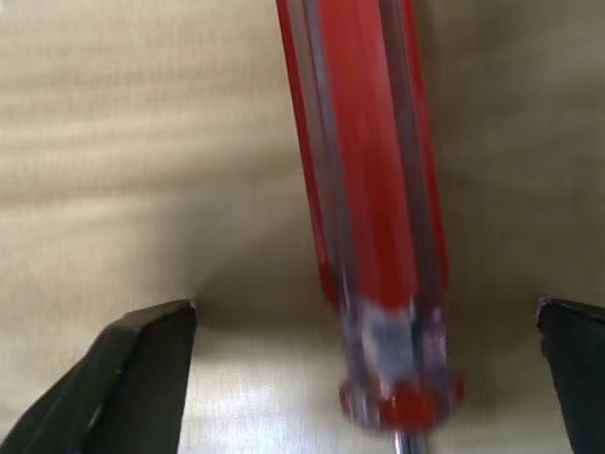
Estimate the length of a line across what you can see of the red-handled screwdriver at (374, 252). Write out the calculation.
True size ≈ 2.1 cm
Opposite edges: (318, 261), (444, 241)
Size in pixels = √((444 − 318)² + (261 − 241)²) = 128 px
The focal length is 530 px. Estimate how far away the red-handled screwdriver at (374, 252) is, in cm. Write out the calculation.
Distance = focal length × true size / size in pixels = 530 × 2.1 / 128 = 8.7 cm
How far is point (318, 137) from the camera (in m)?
0.088
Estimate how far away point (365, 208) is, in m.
0.083
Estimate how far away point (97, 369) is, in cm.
7.0
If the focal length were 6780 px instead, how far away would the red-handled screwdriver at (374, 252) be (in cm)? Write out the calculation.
Distance = focal length × true size / size in pixels = 6780 × 2.1 / 128 = 111.2 cm
